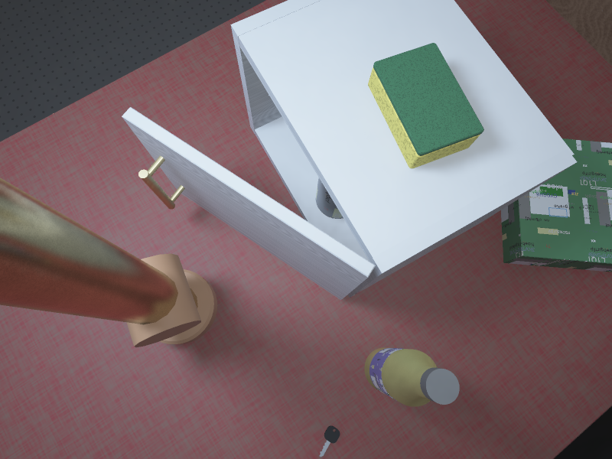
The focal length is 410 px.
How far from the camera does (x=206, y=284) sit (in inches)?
22.68

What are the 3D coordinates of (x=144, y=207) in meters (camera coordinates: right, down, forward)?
(-0.252, -0.034, 0.637)

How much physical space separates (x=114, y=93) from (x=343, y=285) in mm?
509

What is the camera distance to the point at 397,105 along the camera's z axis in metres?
0.399

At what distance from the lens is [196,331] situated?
557 mm

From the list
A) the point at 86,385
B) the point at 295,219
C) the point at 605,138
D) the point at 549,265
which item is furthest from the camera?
the point at 605,138

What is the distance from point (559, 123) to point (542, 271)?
0.265 m

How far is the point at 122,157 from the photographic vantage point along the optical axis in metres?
0.658

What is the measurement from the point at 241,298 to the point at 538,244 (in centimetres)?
43.6

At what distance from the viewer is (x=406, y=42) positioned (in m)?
0.463

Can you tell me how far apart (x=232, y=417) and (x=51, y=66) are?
1486 millimetres

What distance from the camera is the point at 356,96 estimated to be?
0.442 metres

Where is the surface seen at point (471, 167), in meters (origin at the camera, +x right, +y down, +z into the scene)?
(0.172, -0.064, 0.425)

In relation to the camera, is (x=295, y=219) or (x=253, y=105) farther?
(x=253, y=105)

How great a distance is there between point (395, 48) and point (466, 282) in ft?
1.171

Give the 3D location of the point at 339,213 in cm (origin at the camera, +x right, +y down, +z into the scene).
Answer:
(4.8, -2.3, 59.5)

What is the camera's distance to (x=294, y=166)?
25.39 inches

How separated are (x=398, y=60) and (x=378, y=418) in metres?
0.460

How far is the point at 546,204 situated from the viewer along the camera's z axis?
60.3 centimetres

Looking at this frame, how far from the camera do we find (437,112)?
1.308 ft

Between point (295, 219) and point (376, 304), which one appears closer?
point (295, 219)

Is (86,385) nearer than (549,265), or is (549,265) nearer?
(86,385)

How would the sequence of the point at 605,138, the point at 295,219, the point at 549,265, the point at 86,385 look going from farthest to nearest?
1. the point at 605,138
2. the point at 549,265
3. the point at 86,385
4. the point at 295,219
